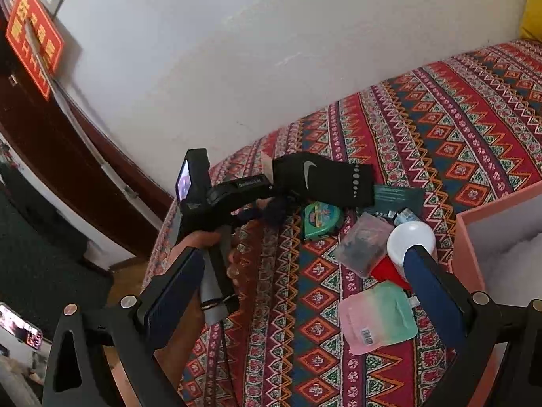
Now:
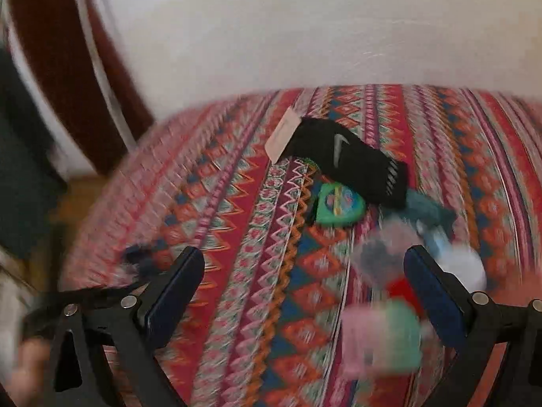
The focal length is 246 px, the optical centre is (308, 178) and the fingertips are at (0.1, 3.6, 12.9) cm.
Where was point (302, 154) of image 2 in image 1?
[286, 188]
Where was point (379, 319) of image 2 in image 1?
[370, 301]
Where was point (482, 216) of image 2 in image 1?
[451, 182]
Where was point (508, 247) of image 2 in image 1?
[486, 201]
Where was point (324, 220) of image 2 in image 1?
[311, 235]
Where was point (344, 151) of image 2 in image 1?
[311, 174]
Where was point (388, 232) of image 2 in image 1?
[363, 228]
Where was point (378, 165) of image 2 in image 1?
[343, 175]
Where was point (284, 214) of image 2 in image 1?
[284, 240]
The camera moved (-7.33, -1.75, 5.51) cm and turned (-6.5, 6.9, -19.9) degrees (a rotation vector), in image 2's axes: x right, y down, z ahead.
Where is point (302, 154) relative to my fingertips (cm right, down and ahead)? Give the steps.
In image 1: (286, 188)
Lens distortion: small
With the camera's turn undone = (286, 188) rotated by (6.5, -6.9, 19.9) degrees = (259, 147)
Shift in x = 259 - 302 = -43 px
Pixels from centre = 259 - 308 = -49 px
Depth = (focal length * move right - pixels from centre * move ahead) / shift = (246 * (-7.33) - (-49) * 5.51) / (-43) = (-1803.18 - (-269.99)) / (-43) = -1533.19 / (-43) = 35.7 cm
Right of the camera = (x - centre x) * depth / focal length = (302 - 308) * 35.7 / 246 = -0.9 cm
Down from the camera = (y - centre y) * depth / focal length = (154 - 178) * 35.7 / 246 = -3.5 cm
Offset = (right, down, depth) - fingertips = (-0.9, -3.5, 35.7) - (0.1, 3.6, 12.9) = (-1.0, -7.1, 22.8) cm
Would closing now pinch that exact spot? no
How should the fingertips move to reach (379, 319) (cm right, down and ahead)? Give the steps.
In image 1: (370, 301)
Lens distortion: too large to triangulate
Depth by eye ~ 20.0 cm
Right of the camera ~ 6.7 cm
Down from the camera ~ 13.5 cm
Offset = (right, down, depth) - fingertips = (6.7, 13.5, 20.0) - (0.1, 3.6, 12.9) = (6.6, 9.9, 7.1) cm
Would closing now pinch that exact spot? no
